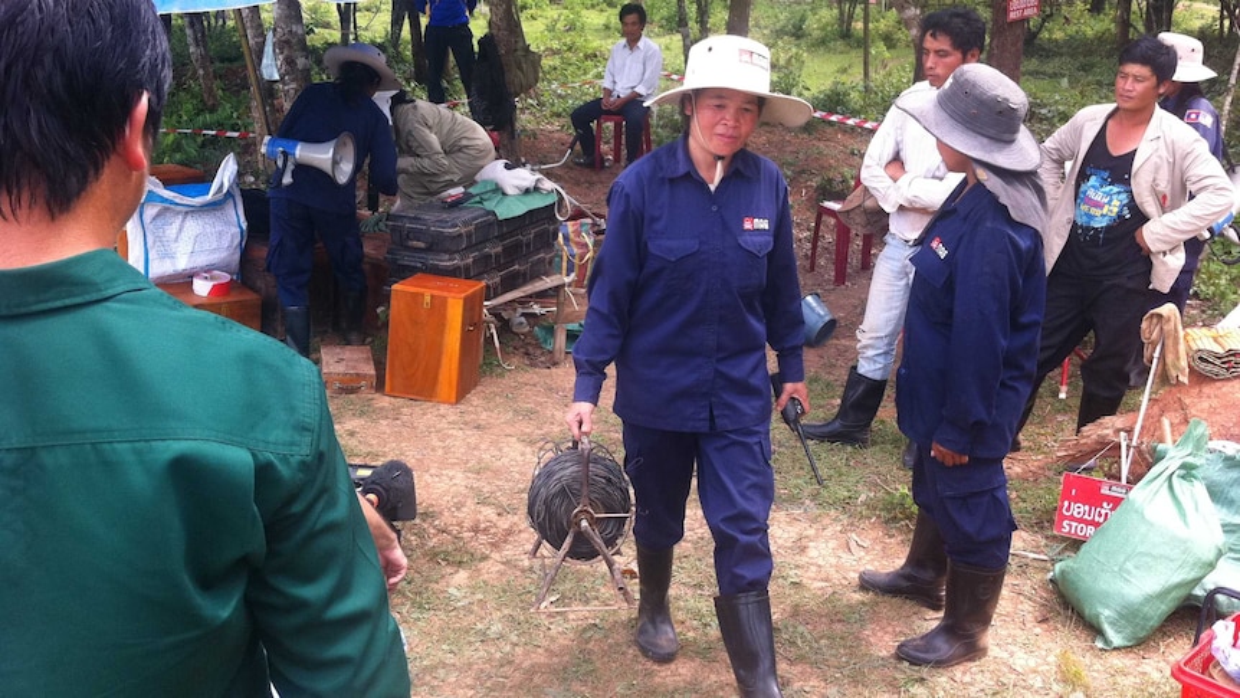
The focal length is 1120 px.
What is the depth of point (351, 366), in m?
6.633
